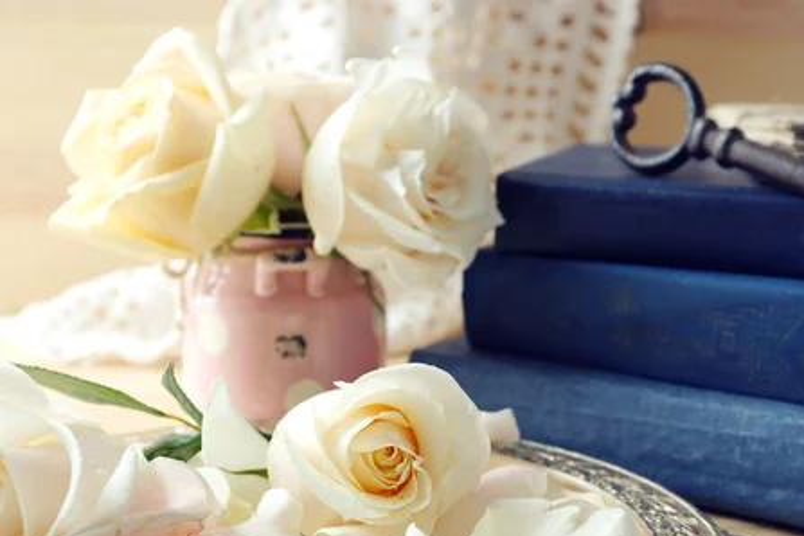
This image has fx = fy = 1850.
From the camera, how far is the green leaf at 92,393? [centimeters] Reply in plain English.
=> Somewhere near 49.2 centimeters.
Length of the green leaf at 92,393? [centimeters] Reply in plain English.
=> I'd guess 5.1 centimeters.
What's the pink ceramic vase's width? [centimeters] Reply in plain English.
=> I'd estimate 6.5 centimeters.
For my lab report, what is the width of the white rose at 402,175? [centimeters] Reply in plain English.
=> roughly 7.0 centimeters
need distance the pink ceramic vase at 277,326 to the book spine at 776,455
[centimeters] Reply in plain English.
=> Looks like 16.6 centimeters.
What distance separates the book spine at 776,455 from the camera? [centimeters] Reply in plain English.
=> 56.0 centimeters or so.
Let me know the depth of the white rose at 402,175. [centimeters] Reply in plain English.
=> Approximately 56.9 centimeters.
